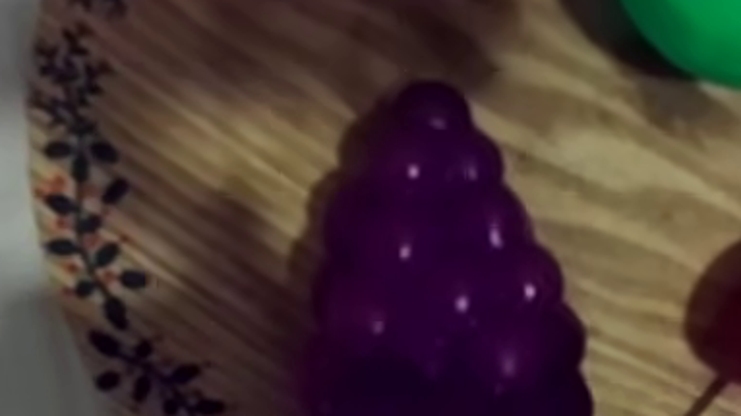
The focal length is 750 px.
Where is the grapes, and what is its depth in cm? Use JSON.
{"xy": [453, 356], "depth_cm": 15.6}
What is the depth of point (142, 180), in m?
0.18
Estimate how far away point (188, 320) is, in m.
0.19
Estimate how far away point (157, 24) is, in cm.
17.2
